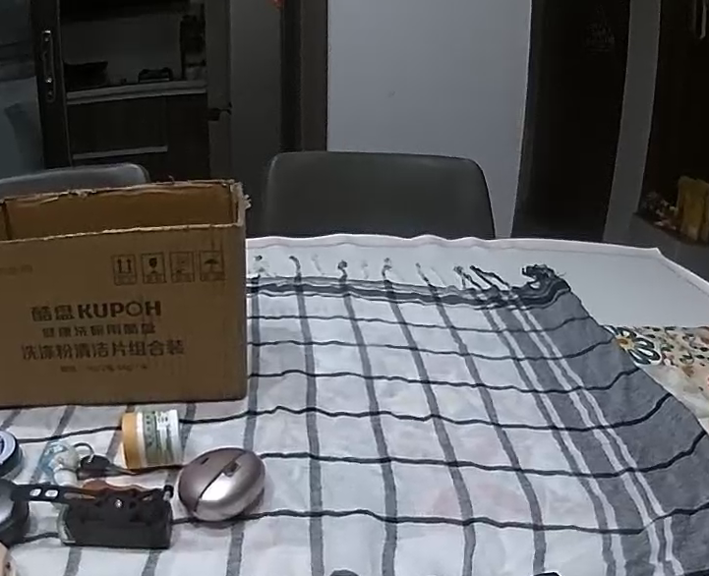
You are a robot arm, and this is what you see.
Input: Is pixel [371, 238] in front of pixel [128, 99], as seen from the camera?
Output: yes
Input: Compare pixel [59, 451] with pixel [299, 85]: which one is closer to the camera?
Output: pixel [59, 451]
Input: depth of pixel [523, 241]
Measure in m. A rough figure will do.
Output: around 0.9 metres
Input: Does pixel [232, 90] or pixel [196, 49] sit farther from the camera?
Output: pixel [196, 49]
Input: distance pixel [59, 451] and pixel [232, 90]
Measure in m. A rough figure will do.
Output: around 1.6 metres
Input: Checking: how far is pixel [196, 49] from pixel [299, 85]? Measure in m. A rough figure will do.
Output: around 2.3 metres
